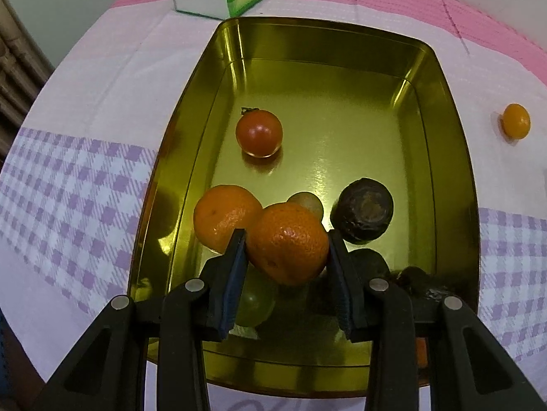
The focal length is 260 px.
Pulling a blind down over this picture from the top, which disappears first: the dark brown fruit @ <366, 211> or the red tomato @ <258, 132>?
Answer:
the red tomato
If you packed items into a bag while scanning the picture left to right, would the pale green fruit @ <253, 300> go in after the dark brown fruit @ <366, 211>?
Answer:
no
To shift the view from the pale green fruit @ <253, 300> toward the dark brown fruit @ <366, 211>, should the camera pan right or left?
Answer:
right
